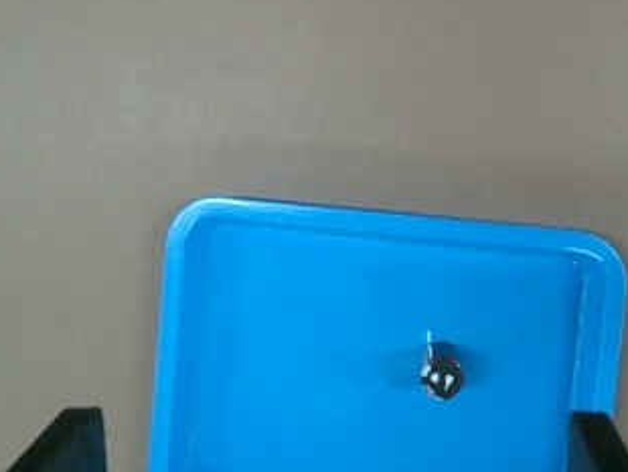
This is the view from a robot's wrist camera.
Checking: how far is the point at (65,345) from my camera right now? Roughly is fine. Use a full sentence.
The distance between the lens and the point at (65,345) is 0.64 m.
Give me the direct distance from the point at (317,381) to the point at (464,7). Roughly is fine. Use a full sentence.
The segment joining the point at (317,381) and the point at (464,7) has a length of 0.31 m.
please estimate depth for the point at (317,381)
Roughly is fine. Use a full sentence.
The depth of the point at (317,381) is 0.62 m.
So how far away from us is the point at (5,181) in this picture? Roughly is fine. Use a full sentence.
The photo places the point at (5,181) at a depth of 0.63 m.
